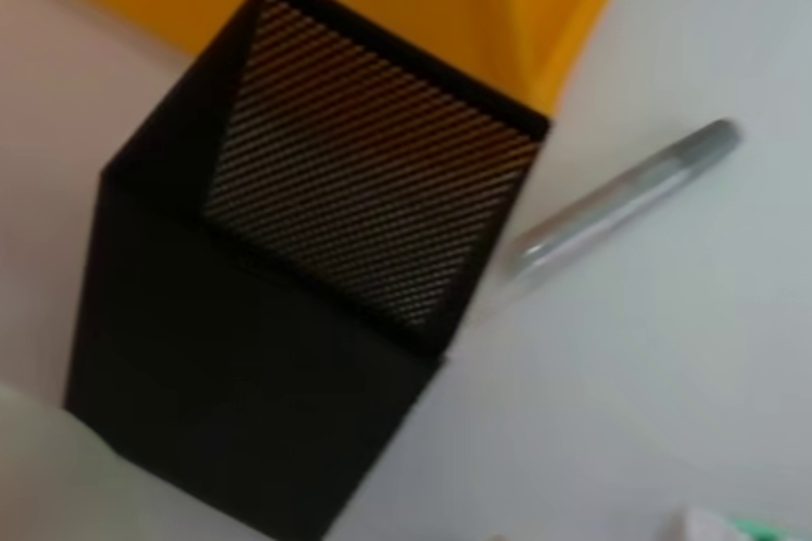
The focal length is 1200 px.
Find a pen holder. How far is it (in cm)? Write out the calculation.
Location: (299, 216)
Edges: (158, 473), (399, 40)
Span in pixels = sqrt((399 - 158)**2 + (473 - 40)**2) = 496 px
Physical span ~ 12.2 cm
Depth = focal length * physical span / span in pixels = 1200 * 12.2 / 496 = 29.5 cm
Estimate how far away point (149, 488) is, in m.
0.299
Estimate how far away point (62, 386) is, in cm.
30.7
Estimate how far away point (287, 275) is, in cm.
22.3
